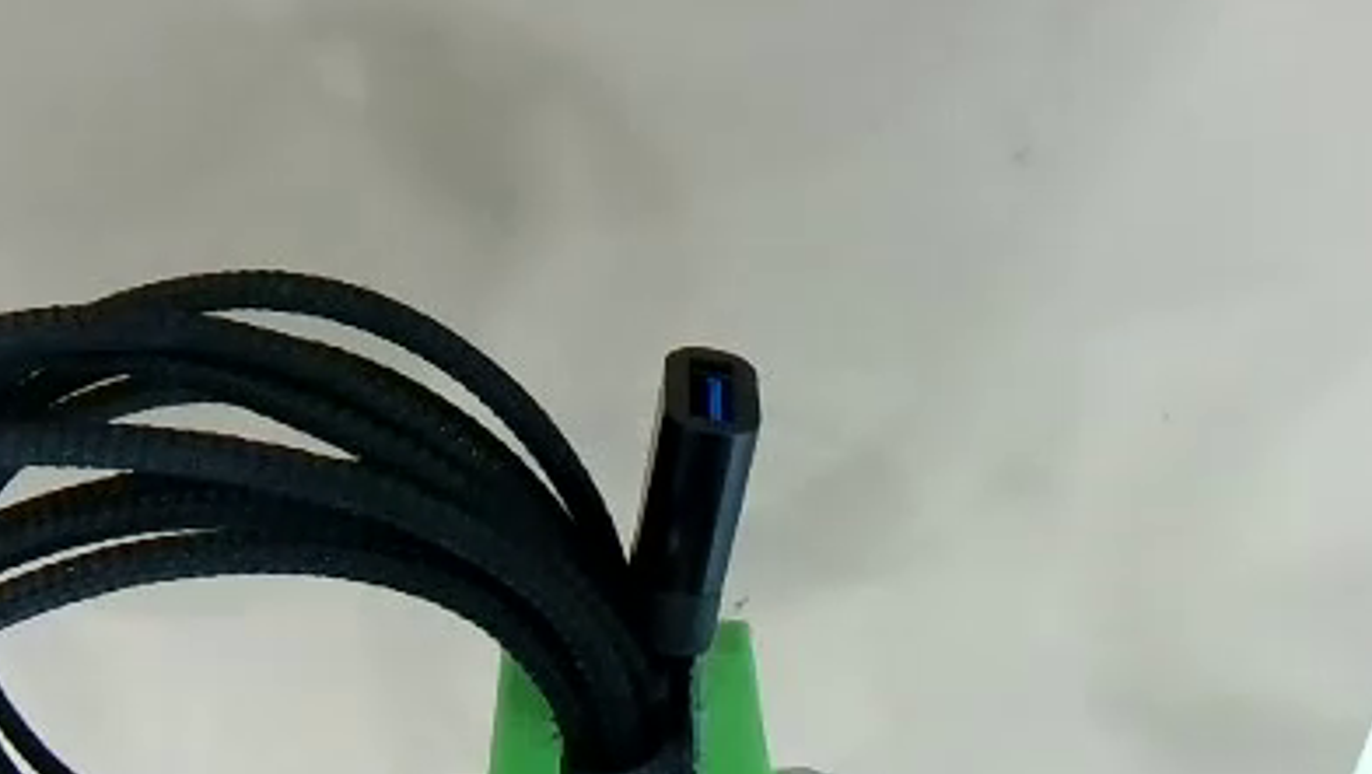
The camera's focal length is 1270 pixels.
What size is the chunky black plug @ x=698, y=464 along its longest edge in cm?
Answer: 3.4
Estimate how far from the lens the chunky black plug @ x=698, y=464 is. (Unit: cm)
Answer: 12.5
